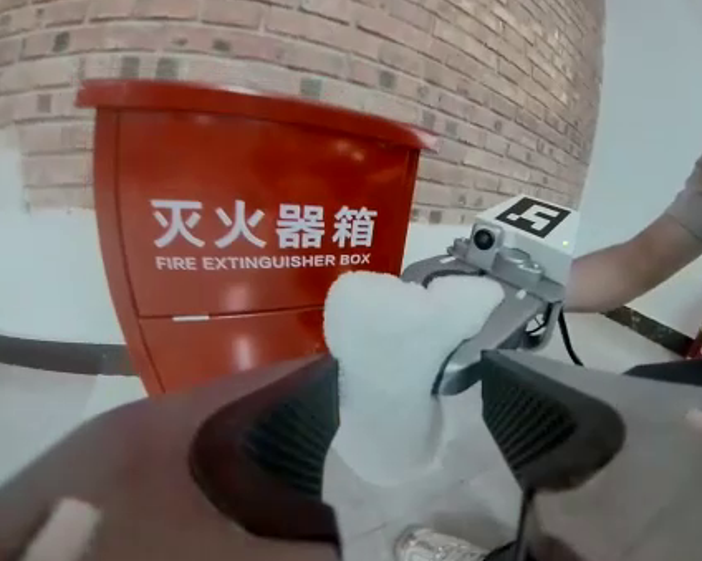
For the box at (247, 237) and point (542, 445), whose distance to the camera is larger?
the box at (247, 237)
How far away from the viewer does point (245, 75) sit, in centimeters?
36.5 centimetres
